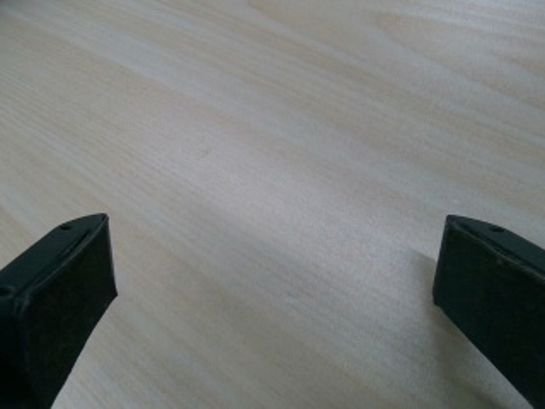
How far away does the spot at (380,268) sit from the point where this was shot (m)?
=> I'd estimate 0.115 meters.
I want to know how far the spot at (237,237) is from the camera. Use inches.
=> 4.9 inches, roughly.
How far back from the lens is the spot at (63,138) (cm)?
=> Somewhere near 15.4 centimeters.
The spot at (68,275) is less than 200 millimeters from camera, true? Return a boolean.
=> true
